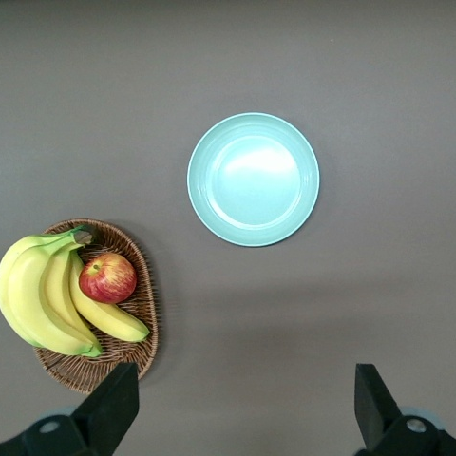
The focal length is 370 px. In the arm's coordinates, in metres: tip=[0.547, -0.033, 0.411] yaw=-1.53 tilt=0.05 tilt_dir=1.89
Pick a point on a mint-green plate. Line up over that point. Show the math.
Mint-green plate: pixel (254, 166)
Where the gripper would land: (278, 244)
Error right in the picture ~ -0.034 m
Error up in the picture ~ 0.121 m
Picture right, in the arm's axes = (cos(yaw), sin(yaw)) = (cos(-1.53), sin(-1.53)) = (0.041, -0.999)
Picture up, in the arm's axes = (-sin(yaw), cos(yaw)) = (0.999, 0.041)
Move = error right * picture right + error up * picture up = -0.034 * (0.041, -0.999) + 0.121 * (0.999, 0.041) = (0.119, 0.039) m
Target = tip + move = (0.547, -0.033) + (0.119, 0.039) = (0.666, 0.006) m
Distance to move = sqrt(0.119**2 + 0.039**2) = 0.125 m
Lined up before the move (within 0.02 m)? 0.125 >= 0.02, so no
